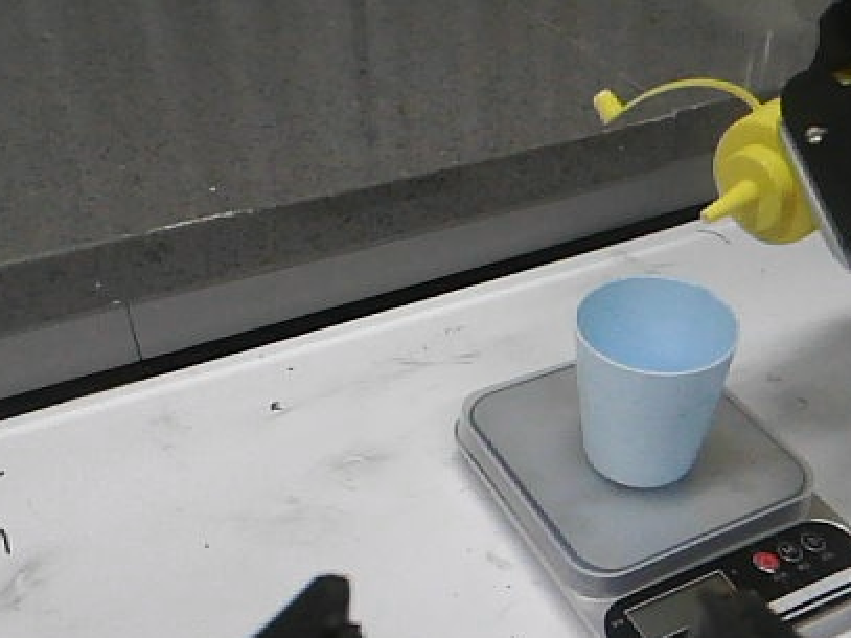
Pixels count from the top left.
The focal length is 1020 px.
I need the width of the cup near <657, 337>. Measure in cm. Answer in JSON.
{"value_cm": 6.6}

